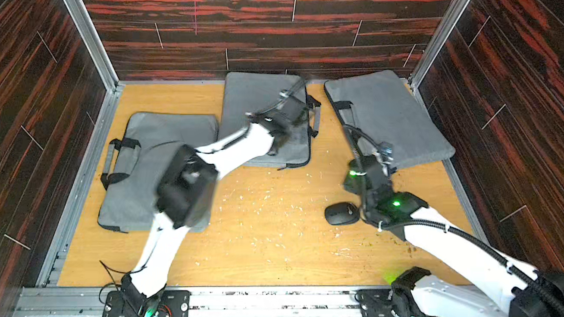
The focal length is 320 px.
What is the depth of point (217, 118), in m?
1.09
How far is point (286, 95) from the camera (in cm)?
76.6
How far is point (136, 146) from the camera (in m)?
0.98
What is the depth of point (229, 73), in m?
1.20
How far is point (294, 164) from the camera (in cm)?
95.2
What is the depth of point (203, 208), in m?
0.56
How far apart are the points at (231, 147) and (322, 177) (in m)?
0.47
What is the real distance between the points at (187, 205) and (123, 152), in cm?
52.3
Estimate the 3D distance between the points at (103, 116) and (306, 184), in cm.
77.5
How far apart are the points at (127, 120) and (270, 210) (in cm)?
55.9
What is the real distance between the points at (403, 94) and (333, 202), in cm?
51.7
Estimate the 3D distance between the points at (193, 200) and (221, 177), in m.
0.06
